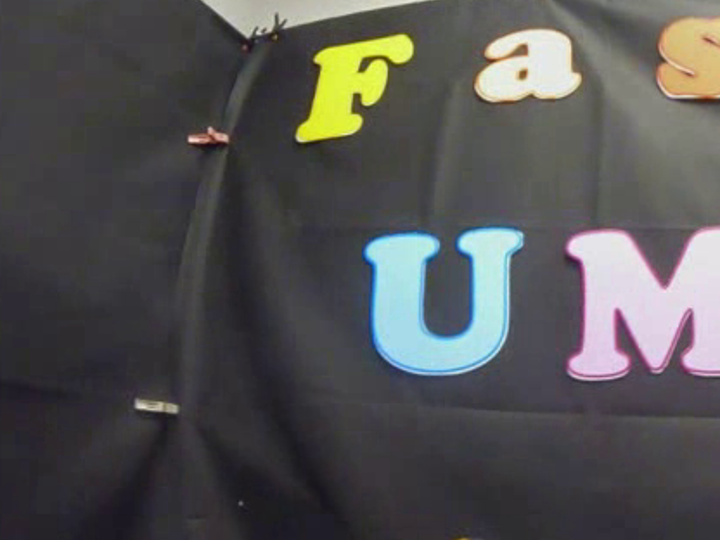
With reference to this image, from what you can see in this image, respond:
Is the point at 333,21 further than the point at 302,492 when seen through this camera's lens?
Yes

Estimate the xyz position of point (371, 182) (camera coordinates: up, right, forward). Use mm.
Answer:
(212, 17, 1207)

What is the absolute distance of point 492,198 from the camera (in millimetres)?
1074

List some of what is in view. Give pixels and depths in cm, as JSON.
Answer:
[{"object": "big black cloth wall", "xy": [611, 469], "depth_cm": 83.7}]

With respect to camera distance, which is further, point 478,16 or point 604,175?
point 478,16

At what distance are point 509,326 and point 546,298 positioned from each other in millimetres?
89

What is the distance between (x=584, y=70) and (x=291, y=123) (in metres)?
0.720

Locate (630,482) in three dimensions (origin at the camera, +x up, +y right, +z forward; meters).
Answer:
(-0.430, 0.436, 0.817)

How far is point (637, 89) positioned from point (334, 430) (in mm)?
1025

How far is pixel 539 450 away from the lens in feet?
2.971

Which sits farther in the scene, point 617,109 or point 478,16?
point 478,16

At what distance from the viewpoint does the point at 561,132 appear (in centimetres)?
105.7

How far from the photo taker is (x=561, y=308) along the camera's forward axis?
950 millimetres

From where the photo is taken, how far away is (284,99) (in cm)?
141.5

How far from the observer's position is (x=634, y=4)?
1.091 meters

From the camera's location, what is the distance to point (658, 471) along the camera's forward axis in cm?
79.7

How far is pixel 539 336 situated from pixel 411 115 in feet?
2.091

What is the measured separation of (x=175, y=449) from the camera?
3.924 ft
